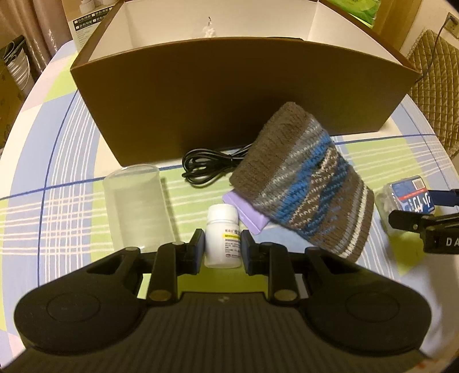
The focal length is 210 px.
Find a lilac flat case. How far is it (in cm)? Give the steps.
Position in the image: (246, 211)
Opposite edges: (224, 194), (263, 228)
Span in pixels = sqrt((263 - 224)^2 + (228 - 194)^2) = 52 px
Real span: about 4.5 cm
Depth = focal length * real span / span in pixels = 210 * 4.5 / 52 = 18.2 cm
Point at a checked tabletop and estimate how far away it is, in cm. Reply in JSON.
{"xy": [57, 201], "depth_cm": 17.7}
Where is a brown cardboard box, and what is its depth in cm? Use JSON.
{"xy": [229, 95], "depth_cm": 14.9}
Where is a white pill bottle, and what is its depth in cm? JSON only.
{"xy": [223, 236], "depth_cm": 14.2}
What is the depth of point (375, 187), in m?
0.20
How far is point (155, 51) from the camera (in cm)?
10.3
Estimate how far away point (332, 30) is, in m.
0.26
